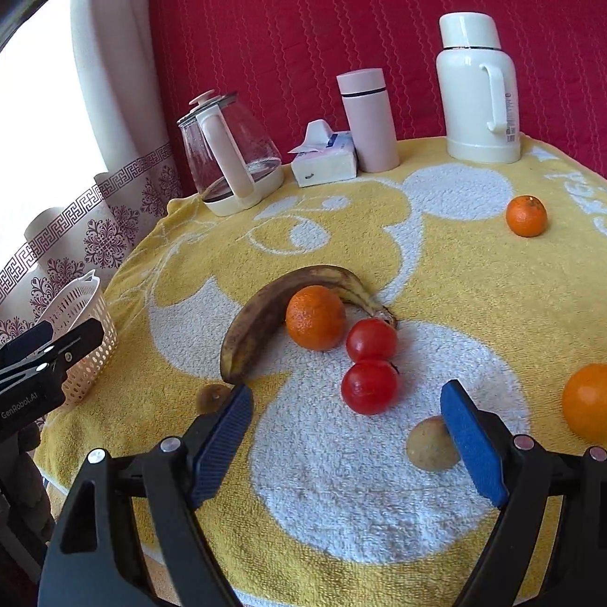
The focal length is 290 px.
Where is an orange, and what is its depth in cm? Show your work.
Position in the image: (316, 318)
Opposite edges: (307, 349), (327, 288)
Size in the image = √((327 − 307)² + (349 − 288)²) = 64 px
Actual size ≈ 3.9 cm
Depth = focal length × actual size / size in the image = 290 × 3.9 / 64 = 17.7 cm
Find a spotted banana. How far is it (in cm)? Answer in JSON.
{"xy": [274, 307], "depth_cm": 19.9}
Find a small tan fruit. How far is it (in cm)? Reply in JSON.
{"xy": [431, 443], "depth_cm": 11.0}
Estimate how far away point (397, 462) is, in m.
0.13
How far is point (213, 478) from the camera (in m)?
0.07
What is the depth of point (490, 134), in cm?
32.0
